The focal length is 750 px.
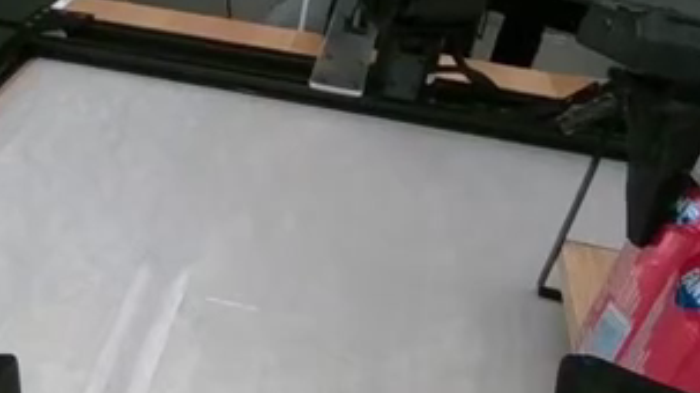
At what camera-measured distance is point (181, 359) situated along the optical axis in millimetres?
426

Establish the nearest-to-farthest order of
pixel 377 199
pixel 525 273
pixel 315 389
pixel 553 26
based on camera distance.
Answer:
pixel 315 389, pixel 525 273, pixel 377 199, pixel 553 26

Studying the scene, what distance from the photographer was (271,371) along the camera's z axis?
1.421 feet

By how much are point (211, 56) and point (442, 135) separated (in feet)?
0.768

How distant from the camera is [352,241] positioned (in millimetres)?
550

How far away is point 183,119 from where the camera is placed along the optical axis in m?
0.650

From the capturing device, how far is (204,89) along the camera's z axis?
0.700m

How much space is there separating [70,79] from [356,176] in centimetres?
28.4

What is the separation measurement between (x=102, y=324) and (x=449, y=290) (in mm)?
234

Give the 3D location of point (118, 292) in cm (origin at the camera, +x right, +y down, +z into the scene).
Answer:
(-14.8, 6.1, 45.9)

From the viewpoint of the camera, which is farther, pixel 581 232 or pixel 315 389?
pixel 581 232

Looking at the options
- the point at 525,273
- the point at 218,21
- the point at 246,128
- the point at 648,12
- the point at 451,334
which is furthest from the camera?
the point at 218,21

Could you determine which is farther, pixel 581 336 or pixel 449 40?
pixel 449 40

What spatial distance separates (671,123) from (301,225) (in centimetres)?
27.8

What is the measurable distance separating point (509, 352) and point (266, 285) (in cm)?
15.9

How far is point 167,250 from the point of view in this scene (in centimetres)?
50.3

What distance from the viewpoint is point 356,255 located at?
21.19 inches

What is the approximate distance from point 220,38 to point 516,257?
1.276 ft

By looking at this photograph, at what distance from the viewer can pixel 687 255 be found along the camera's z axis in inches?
13.90

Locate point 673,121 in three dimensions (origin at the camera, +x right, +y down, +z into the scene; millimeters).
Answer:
(129, -30, 336)

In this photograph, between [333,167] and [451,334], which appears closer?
[451,334]

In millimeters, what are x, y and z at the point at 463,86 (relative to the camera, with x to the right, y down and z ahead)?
(104, -103, 758)

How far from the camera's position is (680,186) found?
352 millimetres
